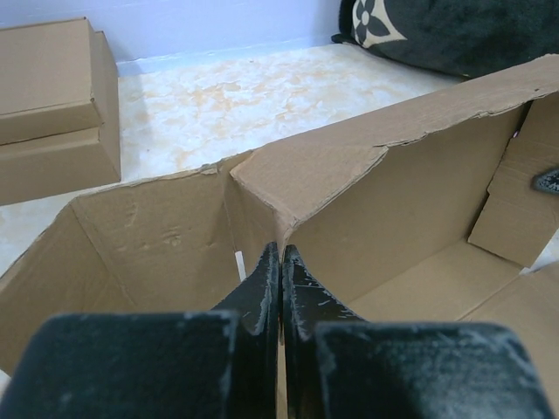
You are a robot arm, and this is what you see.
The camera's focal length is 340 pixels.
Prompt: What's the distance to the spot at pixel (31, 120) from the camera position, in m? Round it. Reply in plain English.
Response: Relative to the camera, the spot at pixel (31, 120) sits at a depth of 0.33 meters.

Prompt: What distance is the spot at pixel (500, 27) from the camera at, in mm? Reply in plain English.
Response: The spot at pixel (500, 27) is at a depth of 424 millimeters.

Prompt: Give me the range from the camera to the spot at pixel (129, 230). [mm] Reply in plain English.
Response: Seen from the camera, the spot at pixel (129, 230) lies at a depth of 189 millimeters.

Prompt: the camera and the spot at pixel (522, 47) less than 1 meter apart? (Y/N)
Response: Y

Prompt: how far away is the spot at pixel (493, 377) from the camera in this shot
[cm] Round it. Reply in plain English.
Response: Seen from the camera, the spot at pixel (493, 377) lies at a depth of 3 centimeters.

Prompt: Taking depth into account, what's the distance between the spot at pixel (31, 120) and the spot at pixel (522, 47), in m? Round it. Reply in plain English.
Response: As the crow flies, the spot at pixel (31, 120) to the spot at pixel (522, 47) is 0.57 meters.

